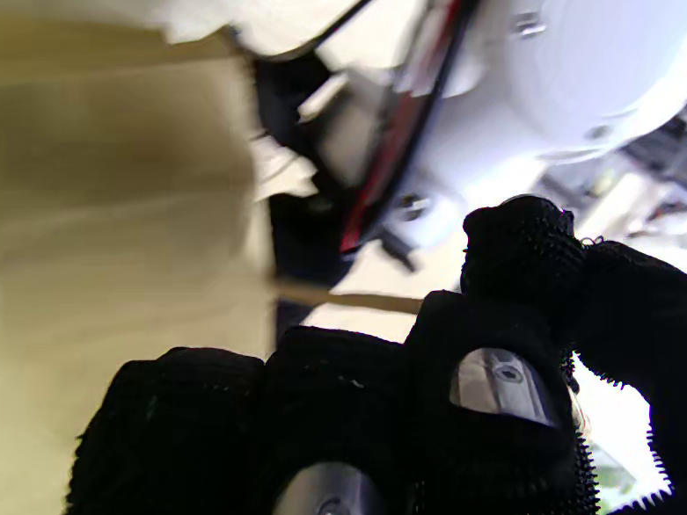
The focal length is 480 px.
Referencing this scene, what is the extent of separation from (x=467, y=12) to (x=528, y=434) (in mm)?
126

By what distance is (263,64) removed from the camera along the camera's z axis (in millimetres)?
167

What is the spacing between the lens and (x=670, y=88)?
14.1cm

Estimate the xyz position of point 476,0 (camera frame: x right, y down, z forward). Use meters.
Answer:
(0.039, -0.076, 0.137)

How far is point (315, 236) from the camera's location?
196mm

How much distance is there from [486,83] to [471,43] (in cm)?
1.3

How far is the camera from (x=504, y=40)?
13.6 centimetres

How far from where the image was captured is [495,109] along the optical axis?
0.152 m

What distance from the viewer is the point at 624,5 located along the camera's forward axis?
0.127 metres

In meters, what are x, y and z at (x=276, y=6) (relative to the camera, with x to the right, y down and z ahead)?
(-0.038, -0.147, 0.288)

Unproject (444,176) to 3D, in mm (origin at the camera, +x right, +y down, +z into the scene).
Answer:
(36, -29, 166)

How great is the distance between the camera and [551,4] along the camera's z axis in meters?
0.128

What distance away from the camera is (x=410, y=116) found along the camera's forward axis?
0.498 ft

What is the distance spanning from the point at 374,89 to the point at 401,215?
0.045 m

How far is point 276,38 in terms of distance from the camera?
303 millimetres
